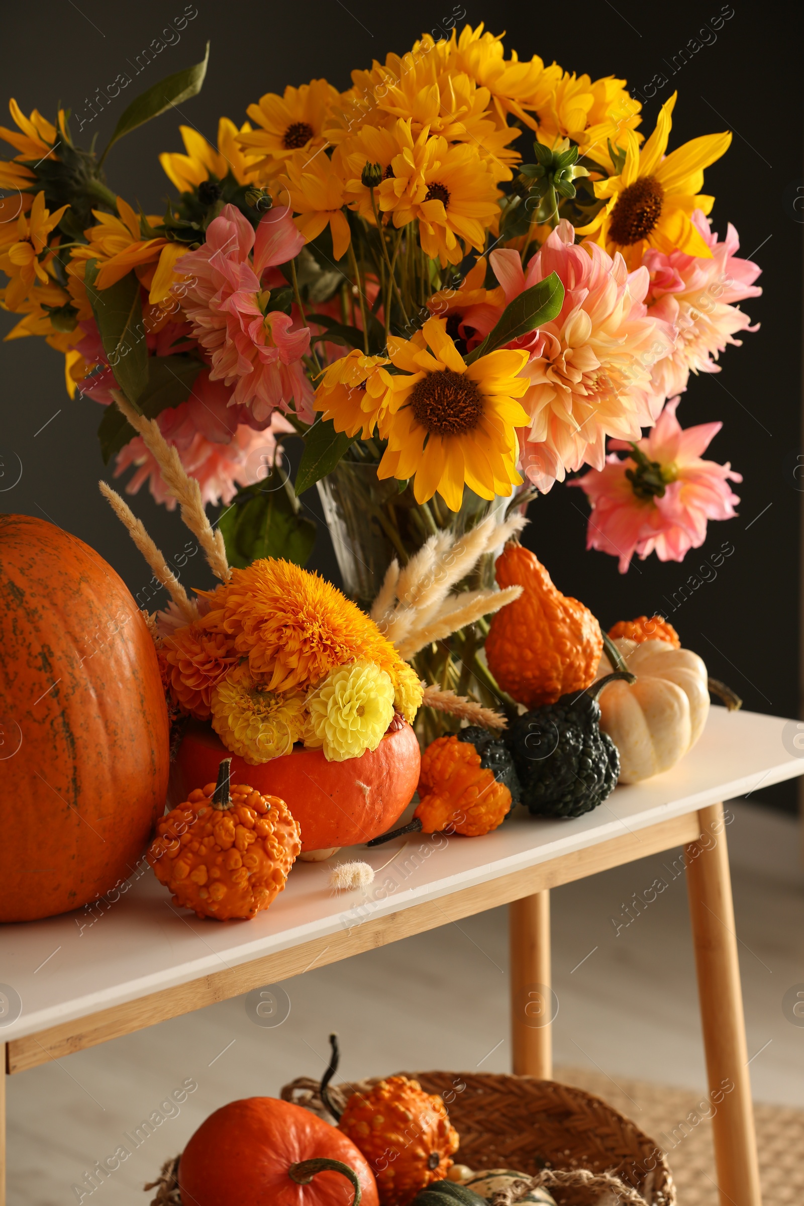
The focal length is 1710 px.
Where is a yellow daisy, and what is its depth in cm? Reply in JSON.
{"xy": [452, 417], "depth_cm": 106.0}
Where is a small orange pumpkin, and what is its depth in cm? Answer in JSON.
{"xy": [540, 634], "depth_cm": 117.5}
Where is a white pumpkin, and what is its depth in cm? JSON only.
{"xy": [654, 707], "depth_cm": 119.7}
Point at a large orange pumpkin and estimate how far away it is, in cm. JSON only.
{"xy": [315, 783], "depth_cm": 104.0}
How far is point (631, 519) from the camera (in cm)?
134.6
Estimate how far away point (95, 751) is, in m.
0.976
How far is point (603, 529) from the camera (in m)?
1.358
